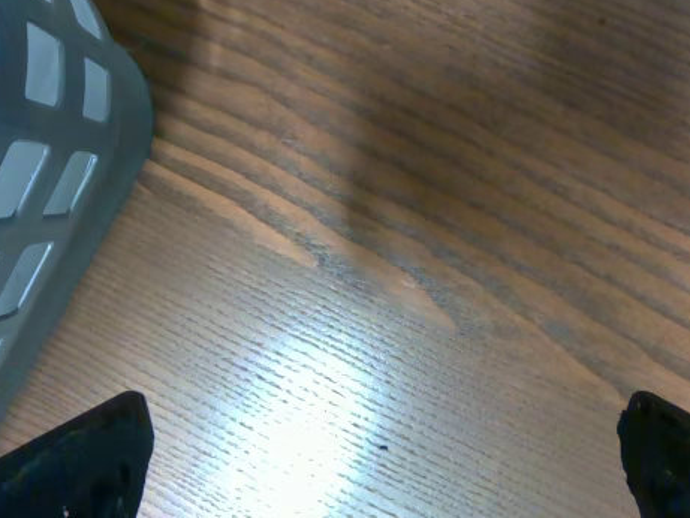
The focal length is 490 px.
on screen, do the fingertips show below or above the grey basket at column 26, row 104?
below
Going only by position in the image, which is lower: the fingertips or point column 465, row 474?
point column 465, row 474
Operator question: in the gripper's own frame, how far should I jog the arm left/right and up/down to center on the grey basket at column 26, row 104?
8.8 centimeters to the left, 5.2 centimeters up
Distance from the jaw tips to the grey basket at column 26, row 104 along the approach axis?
5.2 centimeters
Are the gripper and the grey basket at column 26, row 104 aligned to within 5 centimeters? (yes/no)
no
